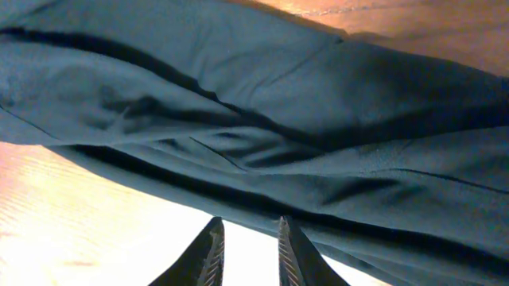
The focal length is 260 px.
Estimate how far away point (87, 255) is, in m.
0.28
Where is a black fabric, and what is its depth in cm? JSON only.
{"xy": [262, 120], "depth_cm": 18.4}
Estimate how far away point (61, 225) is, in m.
0.29
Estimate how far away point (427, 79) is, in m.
0.14
